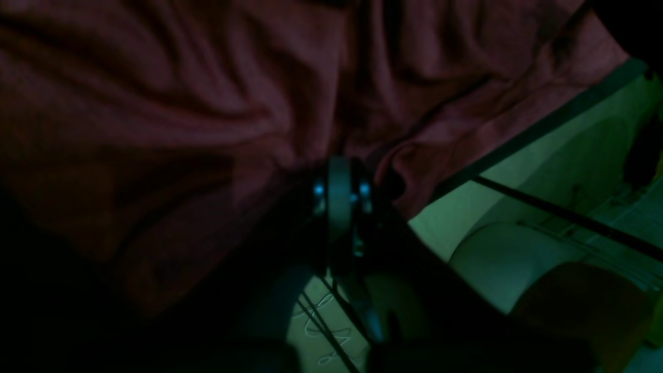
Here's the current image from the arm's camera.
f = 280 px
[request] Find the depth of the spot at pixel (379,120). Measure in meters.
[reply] 0.152 meters.
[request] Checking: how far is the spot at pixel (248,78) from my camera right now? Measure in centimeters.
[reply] 11.5 centimeters.
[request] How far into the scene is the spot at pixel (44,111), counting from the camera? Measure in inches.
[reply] 3.9 inches.
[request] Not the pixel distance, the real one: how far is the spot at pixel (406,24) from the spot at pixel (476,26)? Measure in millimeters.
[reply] 46 millimeters.
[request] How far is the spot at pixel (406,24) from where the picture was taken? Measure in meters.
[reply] 0.132 meters.
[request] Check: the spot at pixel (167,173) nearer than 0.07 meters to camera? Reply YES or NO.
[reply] NO.
